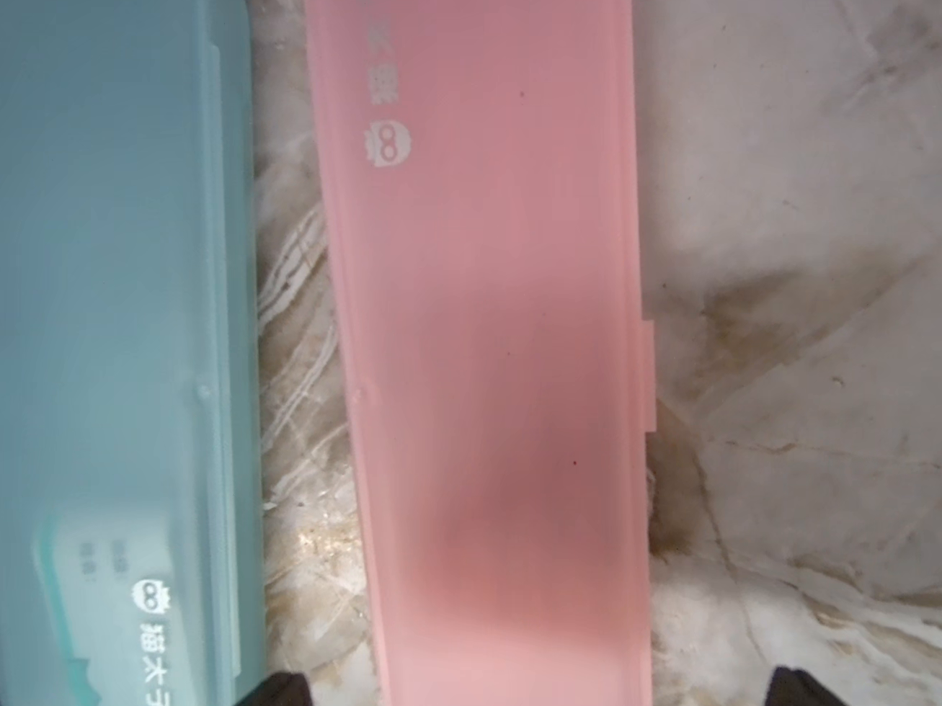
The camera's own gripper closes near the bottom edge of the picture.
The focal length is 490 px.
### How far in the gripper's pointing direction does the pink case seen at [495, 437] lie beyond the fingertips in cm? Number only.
4.1

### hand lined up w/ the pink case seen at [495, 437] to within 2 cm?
no

